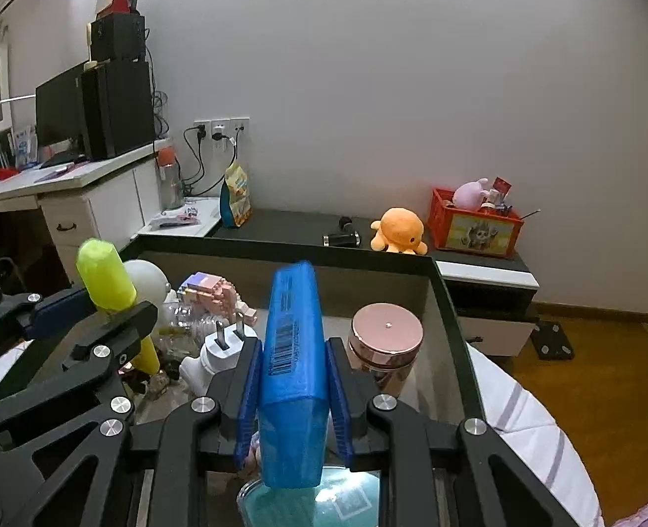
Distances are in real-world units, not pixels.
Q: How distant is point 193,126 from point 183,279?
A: about 42.8 inches
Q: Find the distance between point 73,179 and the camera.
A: about 26.5 inches
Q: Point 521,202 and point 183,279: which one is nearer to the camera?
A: point 183,279
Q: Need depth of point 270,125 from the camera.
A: about 42.3 inches
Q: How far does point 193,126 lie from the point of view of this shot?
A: about 43.1 inches
